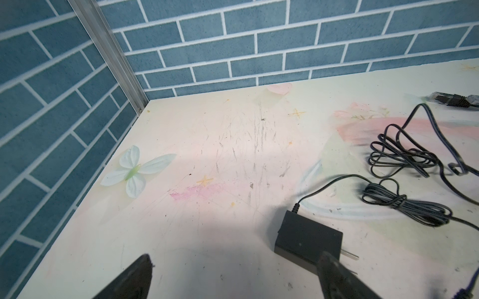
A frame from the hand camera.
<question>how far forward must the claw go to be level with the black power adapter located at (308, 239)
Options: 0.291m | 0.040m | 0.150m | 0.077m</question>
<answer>0.040m</answer>
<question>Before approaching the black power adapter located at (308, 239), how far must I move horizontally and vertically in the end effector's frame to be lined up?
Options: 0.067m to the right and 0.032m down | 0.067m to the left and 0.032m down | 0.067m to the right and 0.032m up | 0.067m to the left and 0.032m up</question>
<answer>0.067m to the right and 0.032m down</answer>
